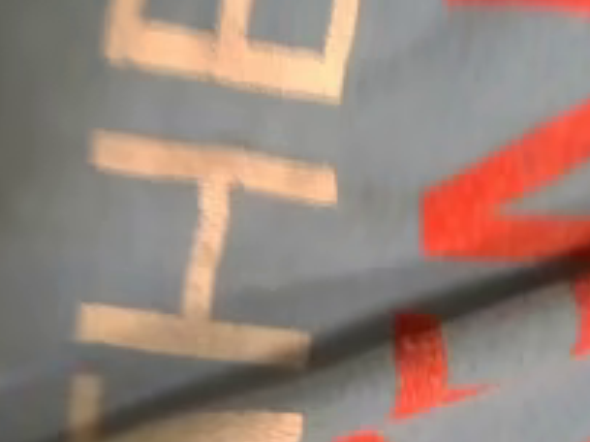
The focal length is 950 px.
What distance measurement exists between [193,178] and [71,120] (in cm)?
1.8

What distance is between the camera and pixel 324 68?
0.442 ft

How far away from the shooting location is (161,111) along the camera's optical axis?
128 millimetres

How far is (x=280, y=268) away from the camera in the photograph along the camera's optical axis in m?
0.137

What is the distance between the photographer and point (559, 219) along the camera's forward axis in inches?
5.90

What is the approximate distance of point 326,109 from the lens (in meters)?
0.136

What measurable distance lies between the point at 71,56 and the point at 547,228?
75mm

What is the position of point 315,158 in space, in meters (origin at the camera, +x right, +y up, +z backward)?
(0.002, 0.008, -0.136)

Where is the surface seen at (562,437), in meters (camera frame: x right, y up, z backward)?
(0.042, -0.035, -0.156)

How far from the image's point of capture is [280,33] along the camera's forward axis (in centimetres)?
13.2

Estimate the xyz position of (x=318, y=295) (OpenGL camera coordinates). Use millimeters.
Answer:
(3, -11, -139)

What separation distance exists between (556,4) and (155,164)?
62 millimetres

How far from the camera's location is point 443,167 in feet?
0.468

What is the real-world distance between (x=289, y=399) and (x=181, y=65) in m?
0.051

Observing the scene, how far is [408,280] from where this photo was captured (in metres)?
0.143

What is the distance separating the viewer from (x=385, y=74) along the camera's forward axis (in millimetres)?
138

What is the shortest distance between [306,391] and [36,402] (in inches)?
1.57
